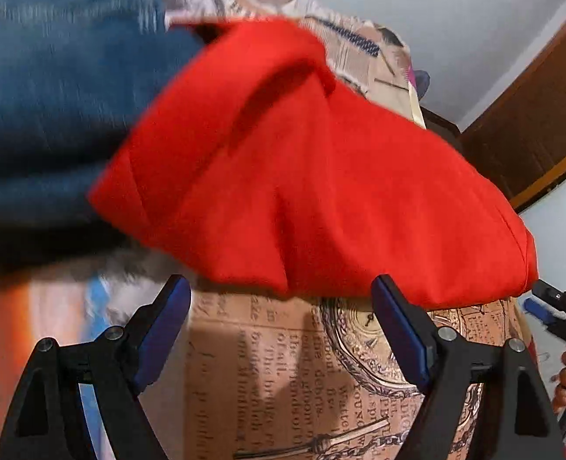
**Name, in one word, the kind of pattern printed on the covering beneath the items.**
Newspaper

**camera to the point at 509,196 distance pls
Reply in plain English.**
1.389 m or so.

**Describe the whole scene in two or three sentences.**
A piece of bright red cloth lies loosely folded on a surface covered with a printed, vintage newspaper-style fabric. Blurry dark blue fabric fills the upper left, and a brown wooden-looking panel and a pale floor or wall show at the upper right. Two black gripper fingers reach in from the bottom of the view.

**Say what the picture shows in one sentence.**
Two black gripper fingers are in front of a folded red cloth lying on a newspaper-print sheet, with blue fabric at the left.

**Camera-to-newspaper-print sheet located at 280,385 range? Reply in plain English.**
It's 0.144 m away.

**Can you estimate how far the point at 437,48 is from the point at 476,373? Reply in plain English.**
~1.835 m

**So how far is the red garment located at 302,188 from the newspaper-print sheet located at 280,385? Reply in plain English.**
approx 0.118 m

